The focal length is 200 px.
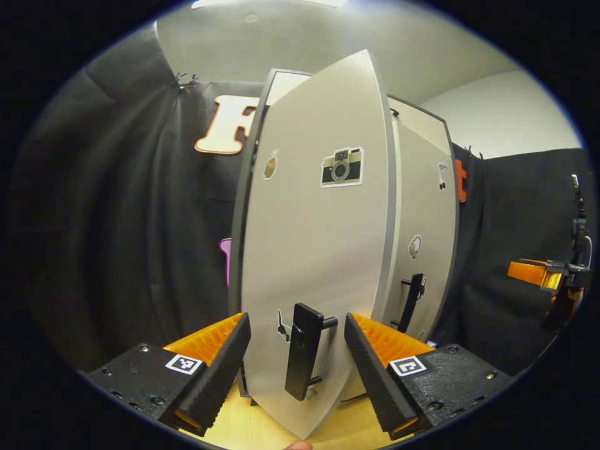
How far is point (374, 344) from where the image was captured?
3.75 inches

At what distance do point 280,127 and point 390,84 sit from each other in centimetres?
206.8

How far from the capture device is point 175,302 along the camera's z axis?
0.597 meters

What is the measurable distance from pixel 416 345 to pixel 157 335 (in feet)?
2.738

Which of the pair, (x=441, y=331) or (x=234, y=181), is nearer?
(x=234, y=181)

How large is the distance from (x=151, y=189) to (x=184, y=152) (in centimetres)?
18.6

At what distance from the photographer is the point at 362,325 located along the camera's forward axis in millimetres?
121

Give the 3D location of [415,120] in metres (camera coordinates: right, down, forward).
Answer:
(0.307, -0.316, 0.395)

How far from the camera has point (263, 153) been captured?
11.54 inches

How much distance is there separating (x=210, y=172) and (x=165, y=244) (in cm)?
32.6

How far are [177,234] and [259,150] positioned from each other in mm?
486

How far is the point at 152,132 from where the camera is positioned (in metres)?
0.490

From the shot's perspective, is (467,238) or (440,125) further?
(467,238)

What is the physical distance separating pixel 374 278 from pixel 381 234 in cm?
3.7

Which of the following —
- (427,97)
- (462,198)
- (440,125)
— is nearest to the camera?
(440,125)

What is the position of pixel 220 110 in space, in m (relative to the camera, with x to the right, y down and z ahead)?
(-0.302, -0.496, 0.605)

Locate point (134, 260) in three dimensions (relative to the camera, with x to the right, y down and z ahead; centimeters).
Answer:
(-52.9, 12.9, 46.8)

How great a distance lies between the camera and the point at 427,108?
60.04 inches

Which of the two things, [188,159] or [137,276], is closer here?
[137,276]

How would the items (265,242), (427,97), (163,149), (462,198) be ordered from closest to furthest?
(265,242)
(163,149)
(462,198)
(427,97)

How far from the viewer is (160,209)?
570 mm

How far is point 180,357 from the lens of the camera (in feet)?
0.209

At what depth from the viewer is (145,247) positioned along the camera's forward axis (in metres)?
0.517
